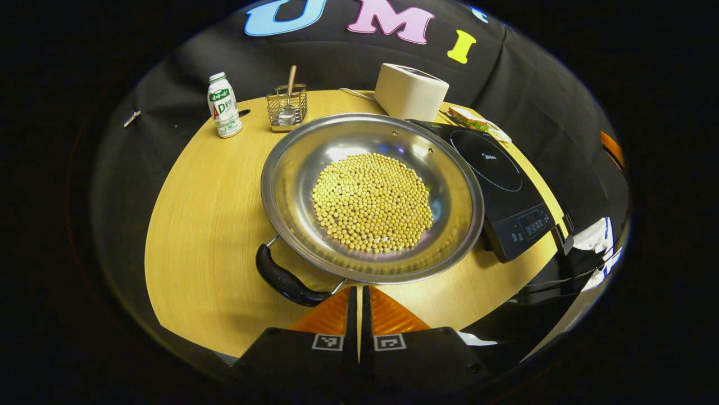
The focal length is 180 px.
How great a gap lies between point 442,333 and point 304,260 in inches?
7.10

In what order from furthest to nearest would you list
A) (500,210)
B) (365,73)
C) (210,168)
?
(365,73), (210,168), (500,210)

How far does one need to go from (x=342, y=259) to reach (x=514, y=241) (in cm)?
24.6

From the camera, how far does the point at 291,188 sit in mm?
213

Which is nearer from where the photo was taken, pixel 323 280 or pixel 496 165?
pixel 323 280

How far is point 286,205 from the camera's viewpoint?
0.631 feet

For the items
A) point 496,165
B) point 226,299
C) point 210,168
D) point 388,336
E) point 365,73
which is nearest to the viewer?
point 388,336

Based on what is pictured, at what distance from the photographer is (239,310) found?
0.479 feet

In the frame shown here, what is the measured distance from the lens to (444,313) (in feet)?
0.589

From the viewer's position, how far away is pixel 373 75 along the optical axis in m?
0.596

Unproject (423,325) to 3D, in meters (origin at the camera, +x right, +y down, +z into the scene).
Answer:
(0.034, 0.075, 0.077)

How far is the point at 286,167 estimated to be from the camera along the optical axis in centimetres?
21.0

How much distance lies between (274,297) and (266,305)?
1.7 centimetres

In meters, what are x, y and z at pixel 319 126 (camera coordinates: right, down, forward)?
(-0.064, -0.133, 0.239)

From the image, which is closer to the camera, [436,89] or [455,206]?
[455,206]

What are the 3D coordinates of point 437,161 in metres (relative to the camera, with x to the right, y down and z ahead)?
(0.118, -0.082, 0.266)

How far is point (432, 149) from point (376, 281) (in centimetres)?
24.2

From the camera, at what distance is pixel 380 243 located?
21.4 centimetres

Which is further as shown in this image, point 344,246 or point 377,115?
point 377,115

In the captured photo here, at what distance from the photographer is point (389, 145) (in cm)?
28.8

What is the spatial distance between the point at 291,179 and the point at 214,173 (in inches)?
7.89

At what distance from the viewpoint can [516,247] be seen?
18.8 cm

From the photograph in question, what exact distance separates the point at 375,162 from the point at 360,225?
123 mm
